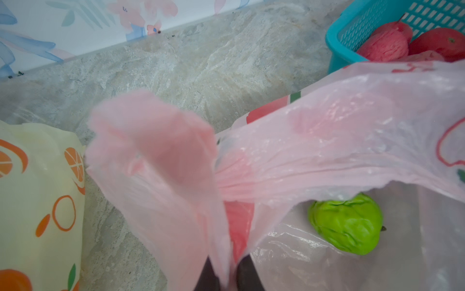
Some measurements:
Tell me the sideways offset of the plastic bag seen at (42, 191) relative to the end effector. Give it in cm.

Left 17.8 cm

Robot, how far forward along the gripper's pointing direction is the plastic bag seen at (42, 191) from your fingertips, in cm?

5.9 cm

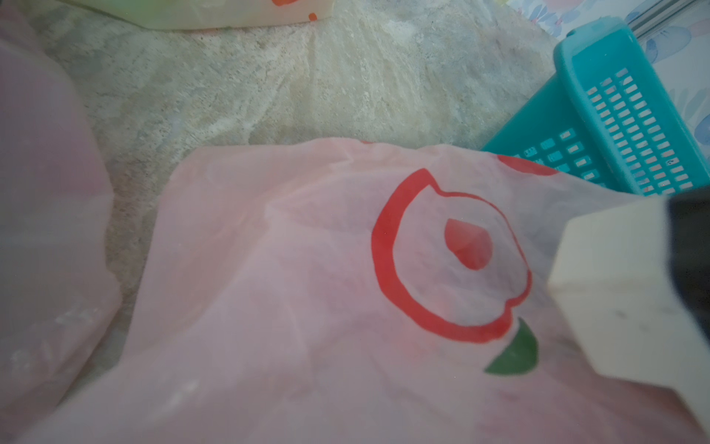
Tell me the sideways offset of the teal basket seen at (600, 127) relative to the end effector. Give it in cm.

Right 15.4 cm

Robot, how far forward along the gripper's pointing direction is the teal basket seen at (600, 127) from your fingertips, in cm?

9.9 cm

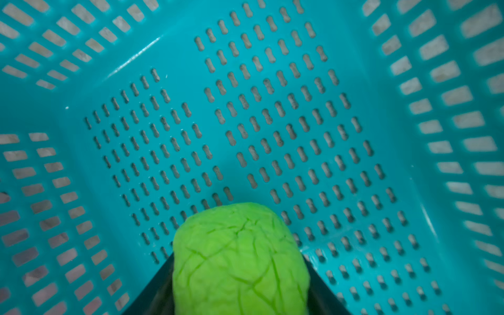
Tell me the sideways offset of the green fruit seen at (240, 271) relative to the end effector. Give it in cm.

Left 0.1 cm

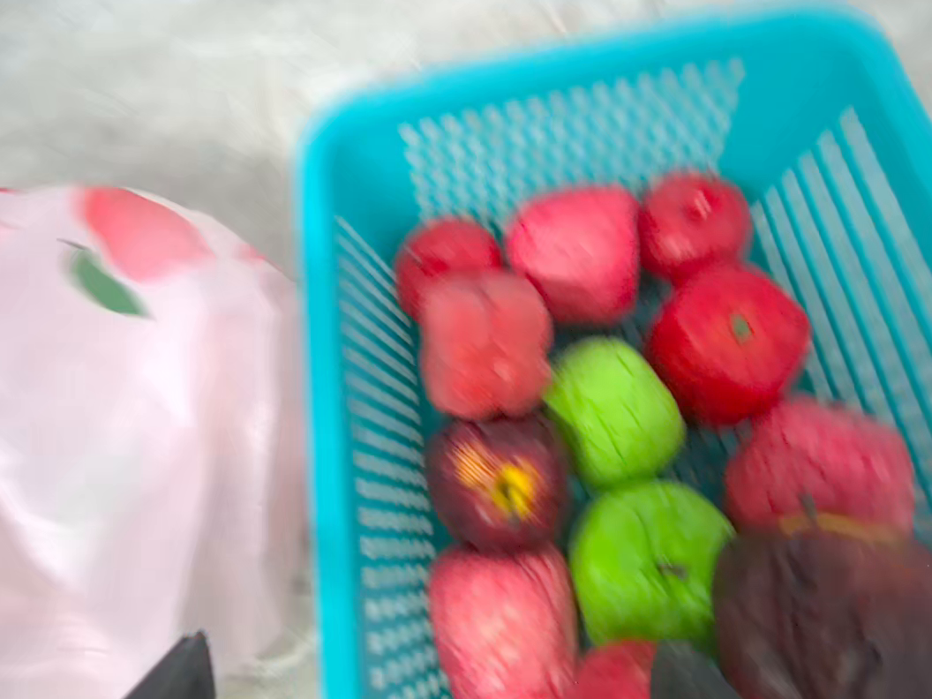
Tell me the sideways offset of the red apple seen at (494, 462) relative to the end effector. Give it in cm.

Right 1.8 cm

